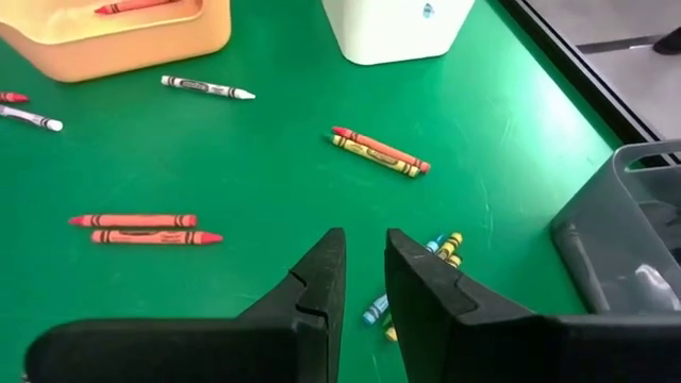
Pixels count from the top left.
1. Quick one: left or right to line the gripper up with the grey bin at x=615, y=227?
right
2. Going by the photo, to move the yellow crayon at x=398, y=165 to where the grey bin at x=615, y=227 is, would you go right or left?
right
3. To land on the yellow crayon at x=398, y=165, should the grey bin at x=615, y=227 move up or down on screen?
up
